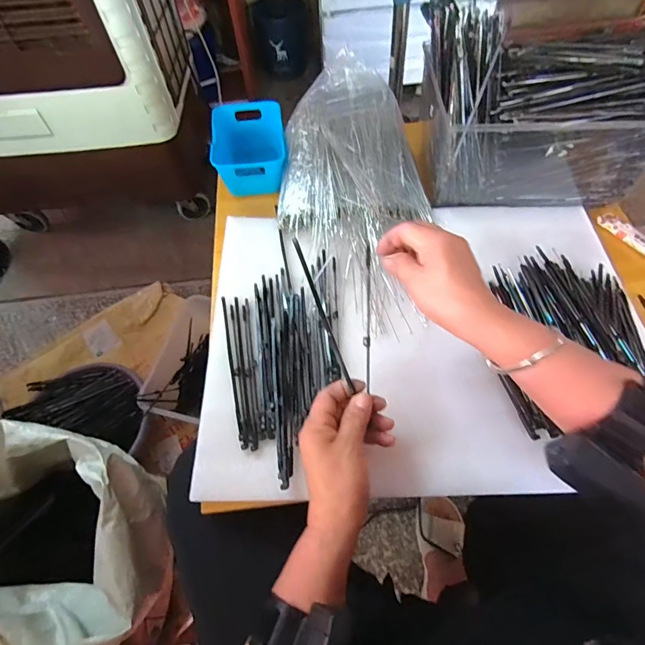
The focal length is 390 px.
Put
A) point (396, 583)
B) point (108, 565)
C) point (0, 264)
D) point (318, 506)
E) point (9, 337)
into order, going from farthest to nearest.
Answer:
point (0, 264) → point (9, 337) → point (396, 583) → point (108, 565) → point (318, 506)

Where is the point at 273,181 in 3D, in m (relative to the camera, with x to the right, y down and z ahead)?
(-0.072, -0.208, 0.571)

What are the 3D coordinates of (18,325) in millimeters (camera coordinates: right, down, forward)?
(-848, 8, 1085)

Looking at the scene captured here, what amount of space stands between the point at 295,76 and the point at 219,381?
1.65 meters

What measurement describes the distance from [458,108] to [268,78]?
147.4 centimetres

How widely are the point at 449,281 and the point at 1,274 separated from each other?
136.6cm

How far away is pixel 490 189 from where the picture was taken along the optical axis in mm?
536

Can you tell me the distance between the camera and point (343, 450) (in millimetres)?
331

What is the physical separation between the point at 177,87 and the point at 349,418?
98.5 cm

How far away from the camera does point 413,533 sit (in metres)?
0.79

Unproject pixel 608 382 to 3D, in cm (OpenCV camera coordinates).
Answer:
(20.5, 4.3, 28.0)

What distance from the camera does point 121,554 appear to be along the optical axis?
423 millimetres

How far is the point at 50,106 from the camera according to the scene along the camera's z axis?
864 millimetres

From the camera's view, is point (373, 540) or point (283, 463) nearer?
point (283, 463)

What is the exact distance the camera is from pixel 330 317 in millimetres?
471

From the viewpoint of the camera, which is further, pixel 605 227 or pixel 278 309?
pixel 605 227

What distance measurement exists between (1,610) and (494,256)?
74.8 centimetres

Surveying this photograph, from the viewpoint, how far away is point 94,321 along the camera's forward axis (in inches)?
40.08

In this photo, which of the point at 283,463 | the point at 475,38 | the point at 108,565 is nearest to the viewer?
the point at 283,463

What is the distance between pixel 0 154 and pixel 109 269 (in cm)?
36.5

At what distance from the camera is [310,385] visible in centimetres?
42.3

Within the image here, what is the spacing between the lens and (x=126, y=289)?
1.15 m
